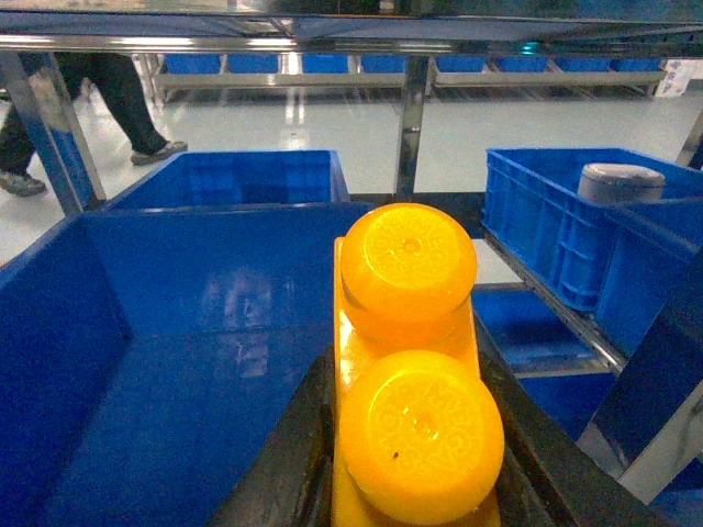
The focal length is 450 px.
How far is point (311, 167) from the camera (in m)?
0.93
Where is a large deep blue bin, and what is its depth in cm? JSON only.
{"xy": [162, 335], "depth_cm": 56.5}
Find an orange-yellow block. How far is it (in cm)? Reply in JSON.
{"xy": [419, 441], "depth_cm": 6.4}
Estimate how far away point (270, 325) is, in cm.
57.9
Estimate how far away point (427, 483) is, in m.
0.06
